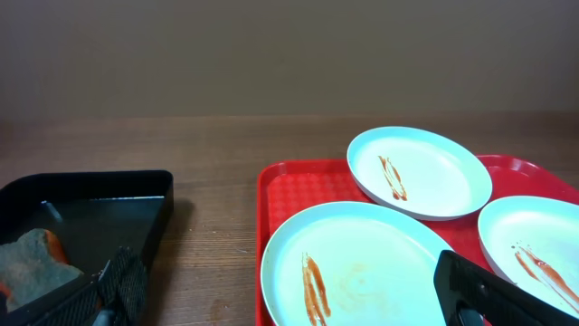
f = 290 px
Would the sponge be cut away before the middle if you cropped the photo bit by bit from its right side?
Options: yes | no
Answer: no
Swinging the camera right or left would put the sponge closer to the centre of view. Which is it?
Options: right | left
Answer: left
